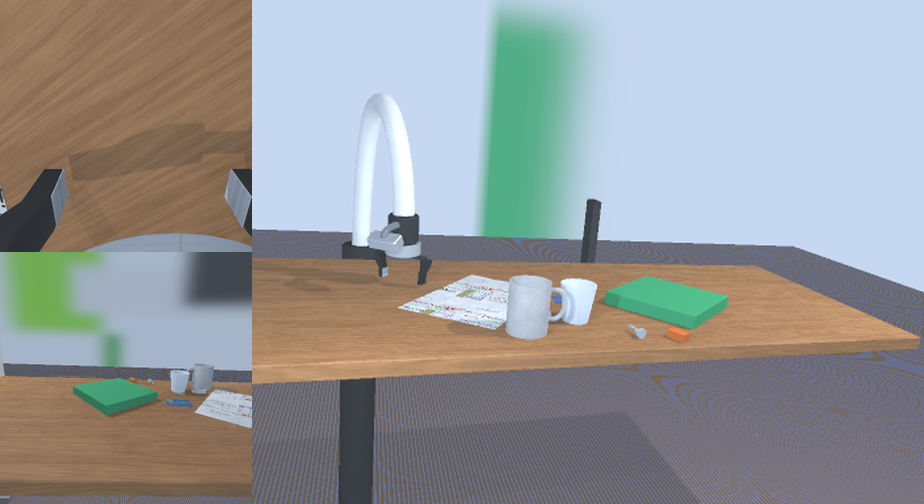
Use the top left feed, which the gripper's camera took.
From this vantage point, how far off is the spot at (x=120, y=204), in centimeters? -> approx. 13.9 centimeters
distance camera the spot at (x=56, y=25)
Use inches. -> approx. 3.6 inches
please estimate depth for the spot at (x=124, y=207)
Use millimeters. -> approx. 140 millimeters
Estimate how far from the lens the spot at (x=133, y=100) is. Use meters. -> approx. 0.108 meters
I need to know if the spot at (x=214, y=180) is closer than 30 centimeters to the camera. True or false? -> true
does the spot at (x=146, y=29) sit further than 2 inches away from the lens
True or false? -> true
